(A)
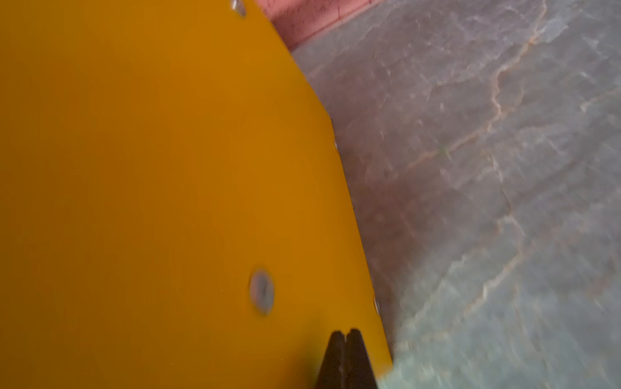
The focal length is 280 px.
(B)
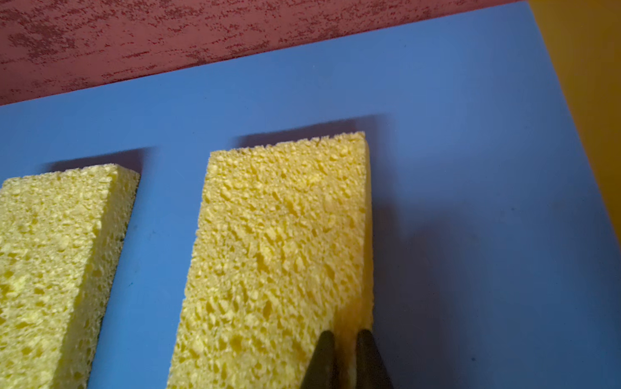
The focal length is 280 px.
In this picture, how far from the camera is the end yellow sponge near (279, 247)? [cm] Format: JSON {"answer_cm": 10.8}
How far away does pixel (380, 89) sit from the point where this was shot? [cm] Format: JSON {"answer_cm": 14.2}
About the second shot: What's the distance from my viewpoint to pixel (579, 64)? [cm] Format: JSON {"answer_cm": 10.3}
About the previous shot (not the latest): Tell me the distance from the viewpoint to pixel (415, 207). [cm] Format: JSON {"answer_cm": 20.7}
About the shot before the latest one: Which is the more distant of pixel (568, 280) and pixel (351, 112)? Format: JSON {"answer": "pixel (351, 112)"}
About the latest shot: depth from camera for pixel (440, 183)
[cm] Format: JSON {"answer_cm": 11.7}
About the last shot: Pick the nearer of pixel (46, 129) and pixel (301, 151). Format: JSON {"answer": "pixel (301, 151)"}
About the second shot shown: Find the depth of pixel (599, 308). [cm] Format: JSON {"answer_cm": 8.7}
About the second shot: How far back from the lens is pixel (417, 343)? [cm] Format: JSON {"answer_cm": 10.1}
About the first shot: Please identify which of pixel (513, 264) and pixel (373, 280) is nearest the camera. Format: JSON {"answer": "pixel (513, 264)"}
